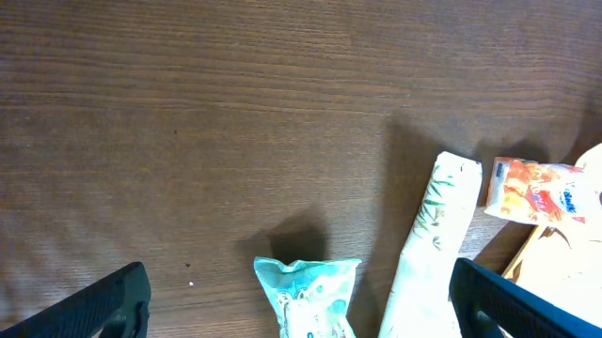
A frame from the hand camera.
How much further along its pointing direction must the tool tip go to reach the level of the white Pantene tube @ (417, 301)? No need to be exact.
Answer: Close to 0.11 meters.
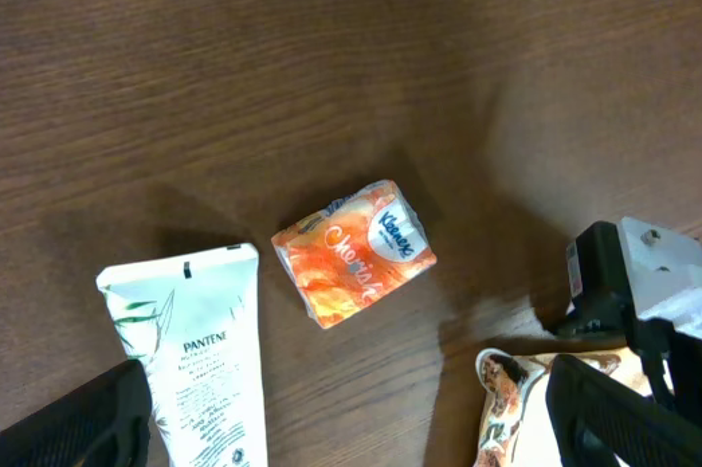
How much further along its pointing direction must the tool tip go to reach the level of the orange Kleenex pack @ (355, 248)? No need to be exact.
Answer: Close to 0.13 meters.
